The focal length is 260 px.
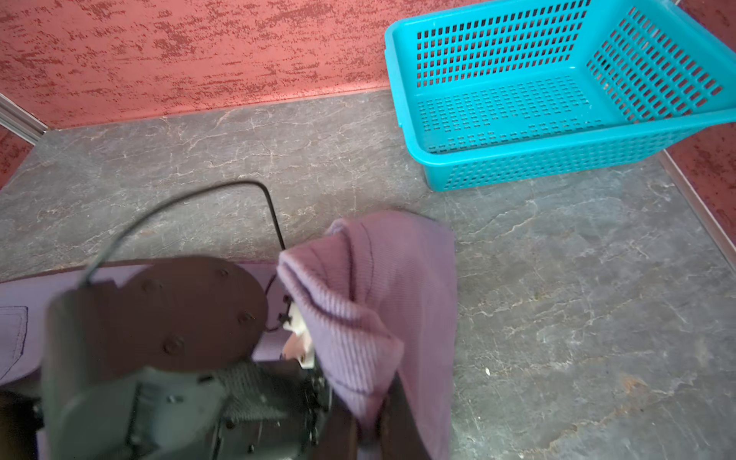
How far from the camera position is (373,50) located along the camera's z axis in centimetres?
45.0

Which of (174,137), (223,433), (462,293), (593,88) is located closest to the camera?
(223,433)

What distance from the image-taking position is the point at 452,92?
445 mm

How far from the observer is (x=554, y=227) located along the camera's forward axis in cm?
32.3

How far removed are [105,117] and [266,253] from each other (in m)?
0.540

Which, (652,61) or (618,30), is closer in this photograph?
(652,61)

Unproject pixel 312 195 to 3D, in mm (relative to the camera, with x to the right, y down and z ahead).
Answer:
(-78, -41, 395)

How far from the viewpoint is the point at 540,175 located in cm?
34.7

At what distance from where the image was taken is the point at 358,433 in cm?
6.4

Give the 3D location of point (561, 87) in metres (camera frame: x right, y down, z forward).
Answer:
(0.320, -0.207, 0.417)

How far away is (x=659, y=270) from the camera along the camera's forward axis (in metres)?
0.286

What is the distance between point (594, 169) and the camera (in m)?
0.351

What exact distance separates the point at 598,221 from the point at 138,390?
439 millimetres

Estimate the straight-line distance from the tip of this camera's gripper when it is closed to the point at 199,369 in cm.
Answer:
6.3

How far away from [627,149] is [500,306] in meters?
0.224

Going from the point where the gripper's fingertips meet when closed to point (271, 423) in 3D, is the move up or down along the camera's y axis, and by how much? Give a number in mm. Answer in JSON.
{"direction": "down", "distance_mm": 66}

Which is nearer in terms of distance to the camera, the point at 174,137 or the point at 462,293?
the point at 462,293

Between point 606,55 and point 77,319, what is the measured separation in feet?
2.020

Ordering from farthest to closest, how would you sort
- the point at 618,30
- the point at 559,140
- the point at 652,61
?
the point at 618,30
the point at 652,61
the point at 559,140

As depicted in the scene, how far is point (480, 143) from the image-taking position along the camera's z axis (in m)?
0.391

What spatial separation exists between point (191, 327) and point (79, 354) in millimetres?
32

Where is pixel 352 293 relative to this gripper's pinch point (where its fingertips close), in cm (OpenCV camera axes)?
(-0.4, -2.4, 1.0)

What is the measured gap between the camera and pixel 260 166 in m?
0.437

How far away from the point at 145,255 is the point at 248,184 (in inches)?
6.97

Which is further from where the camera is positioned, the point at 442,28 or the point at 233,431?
the point at 442,28

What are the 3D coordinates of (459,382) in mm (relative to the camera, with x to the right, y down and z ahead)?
(98, 151, 264)

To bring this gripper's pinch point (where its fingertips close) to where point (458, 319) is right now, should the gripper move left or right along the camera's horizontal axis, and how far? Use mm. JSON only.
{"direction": "right", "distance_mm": 108}
